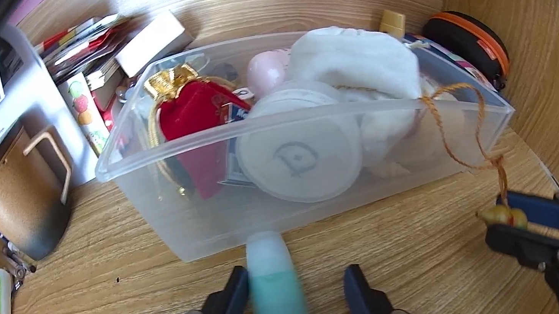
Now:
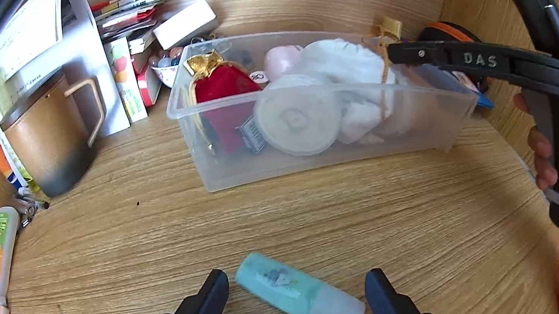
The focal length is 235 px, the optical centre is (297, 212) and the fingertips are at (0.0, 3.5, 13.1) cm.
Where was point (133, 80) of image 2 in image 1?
[98, 120]
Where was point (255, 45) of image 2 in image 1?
[239, 56]
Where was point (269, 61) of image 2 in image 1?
[252, 73]
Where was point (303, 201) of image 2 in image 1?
[309, 276]
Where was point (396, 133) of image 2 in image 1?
[424, 160]
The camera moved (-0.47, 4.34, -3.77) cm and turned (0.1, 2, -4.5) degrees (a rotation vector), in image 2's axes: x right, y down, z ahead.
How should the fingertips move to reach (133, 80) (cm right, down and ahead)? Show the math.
Match in image 1: (98, 120)
Lens distortion: too large to triangulate
Depth ≈ 17.8 cm
Right of the camera ≈ -18.0 cm
Down from the camera ≈ -14.4 cm
Offset = (right, down, depth) − fingertips = (-18.0, -14.4, 17.8) − (0.0, 3.5, 13.1) = (-18.0, -17.9, 4.7) cm
Would closing now pinch that exact spot? no
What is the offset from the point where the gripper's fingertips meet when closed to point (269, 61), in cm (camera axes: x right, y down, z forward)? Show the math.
Match in image 1: (252, 73)
Lens distortion: noticeable, but triangulation still works here
Without the rotation = (252, 73) rotated by (-0.1, -2, 4.5) degrees = (255, 69)
Disparity in x = 255 − 269 = -14 px
Pixels from centre = 255 − 297 = -42 px
Depth = (focal length × move right − pixels from centre × move ahead) / disparity = (235 × (-0.47) − (-42) × (-3.77)) / (-14) = (-110.45 − 158.34) / (-14) = -268.79 / (-14) = 19.2 cm
Right of the camera ≈ -2.7 cm
Down from the camera ≈ -14.6 cm
Offset = (right, down, depth) − fingertips = (-2.7, -14.6, 19.2) − (0.0, 3.5, 13.1) = (-2.7, -18.1, 6.1) cm
Would closing now pinch that exact spot? no
